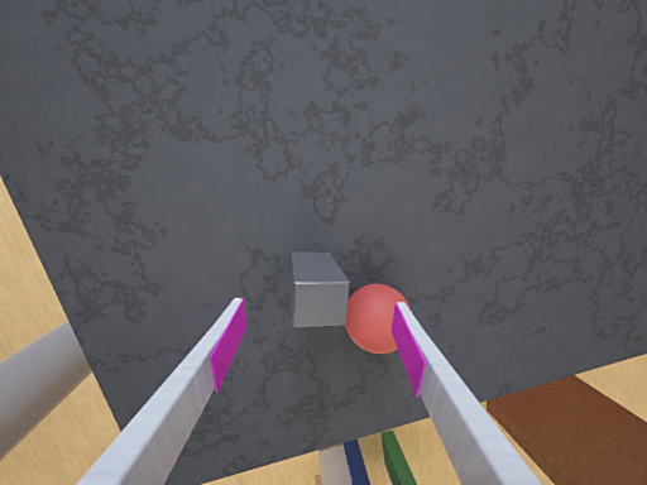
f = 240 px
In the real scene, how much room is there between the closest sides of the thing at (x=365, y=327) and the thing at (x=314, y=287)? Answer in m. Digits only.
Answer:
0.016
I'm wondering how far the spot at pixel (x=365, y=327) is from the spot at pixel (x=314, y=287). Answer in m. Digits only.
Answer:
0.065
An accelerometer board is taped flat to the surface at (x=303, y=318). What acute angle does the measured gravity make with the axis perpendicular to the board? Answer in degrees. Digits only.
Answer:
0
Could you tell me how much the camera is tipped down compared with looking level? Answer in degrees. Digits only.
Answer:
74
